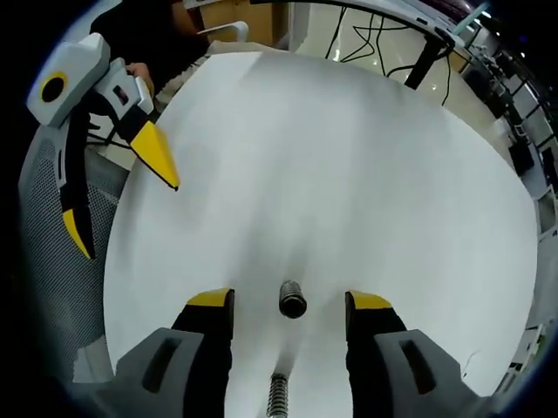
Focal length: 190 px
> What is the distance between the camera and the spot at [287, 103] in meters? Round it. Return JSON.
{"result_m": 0.19}
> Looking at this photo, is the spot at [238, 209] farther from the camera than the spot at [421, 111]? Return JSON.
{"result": false}
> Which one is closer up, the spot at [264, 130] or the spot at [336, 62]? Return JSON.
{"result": "spot at [264, 130]"}
